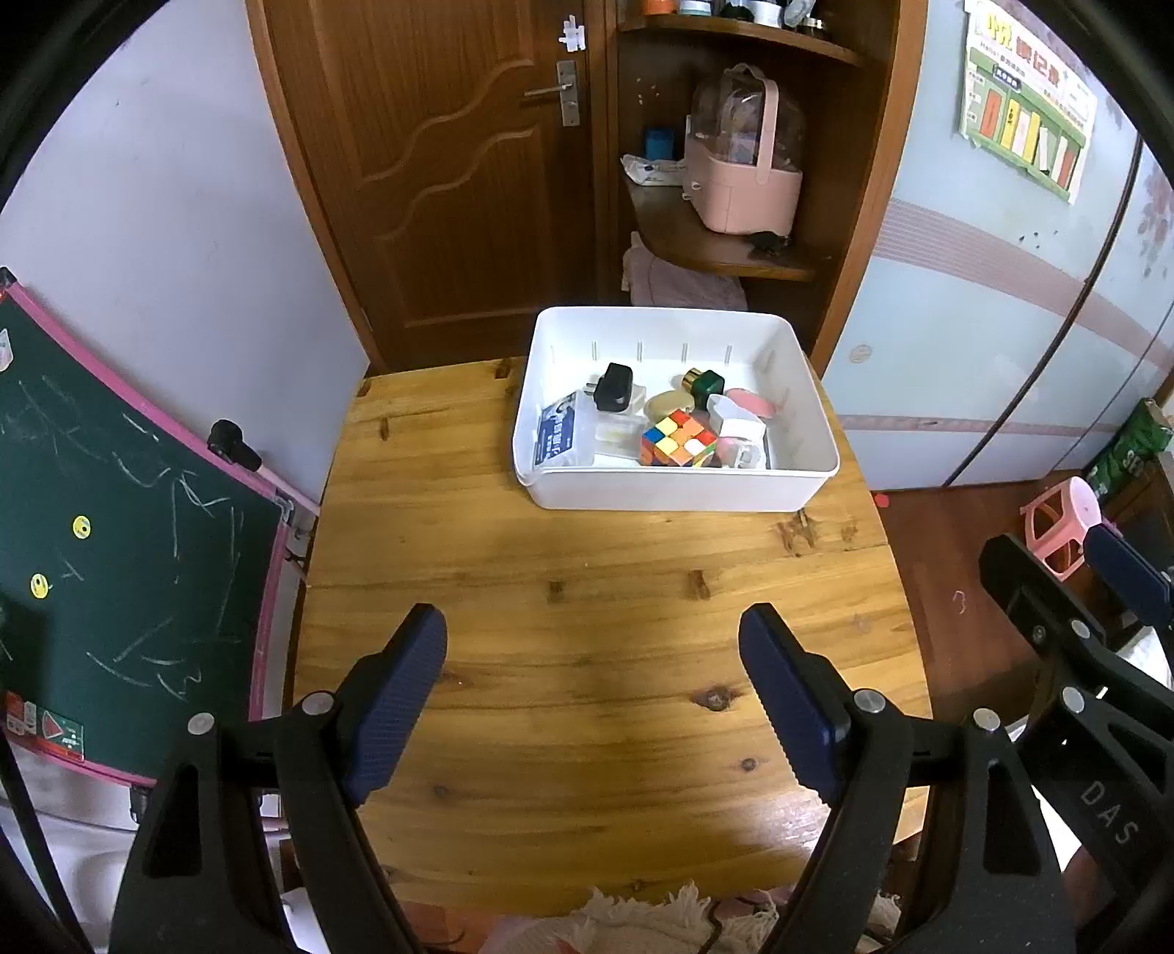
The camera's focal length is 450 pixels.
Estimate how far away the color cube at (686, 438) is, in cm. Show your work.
Real size ≈ 7.4 cm
Edges: (641, 438), (716, 438)
Size in pixels = 716 - 641 = 75 px
Depth = focal length · real size / size in pixels = 450 · 7.4 / 75 = 44.4 cm
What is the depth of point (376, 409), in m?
0.547
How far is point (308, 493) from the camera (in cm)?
110.7
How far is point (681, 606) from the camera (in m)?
0.399
